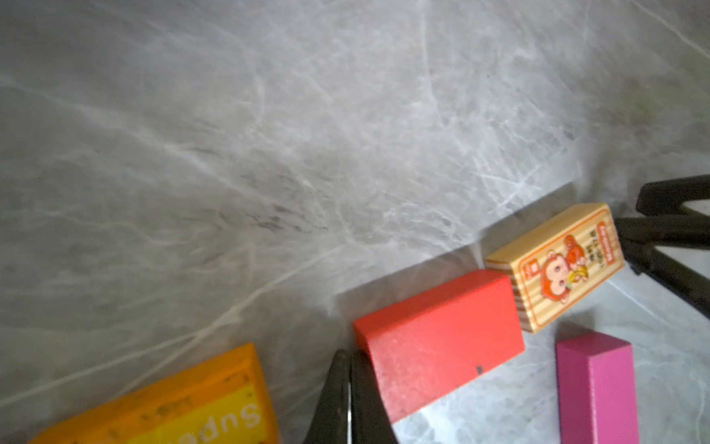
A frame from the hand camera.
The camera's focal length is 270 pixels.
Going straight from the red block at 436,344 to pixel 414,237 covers 1.4 in.
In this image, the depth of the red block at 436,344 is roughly 3.7 in.
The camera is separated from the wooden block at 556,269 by 4.4 in.
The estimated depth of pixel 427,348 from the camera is 3.7 in.
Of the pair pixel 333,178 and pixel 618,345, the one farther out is pixel 618,345.
